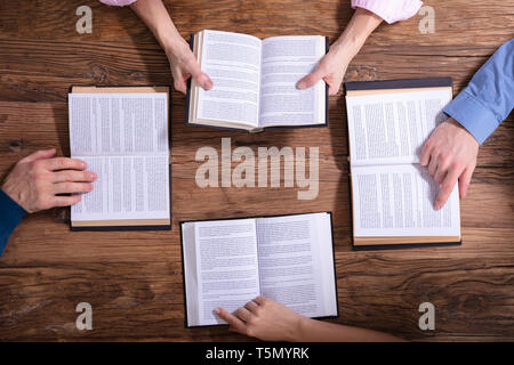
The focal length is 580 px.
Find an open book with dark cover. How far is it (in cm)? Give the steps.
Pixel: (398, 164)
Edge pixels: (391, 82), (404, 244)
Size in the image = √((404 - 391)² + (244 - 82)²) = 163 px
Real size ≈ 28.5 cm
Distance = focal length × real size / size in the image = 580 × 28.5 / 163 = 101.4 cm
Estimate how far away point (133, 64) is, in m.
1.032
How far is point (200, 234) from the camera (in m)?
1.016
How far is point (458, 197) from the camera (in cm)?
101.5
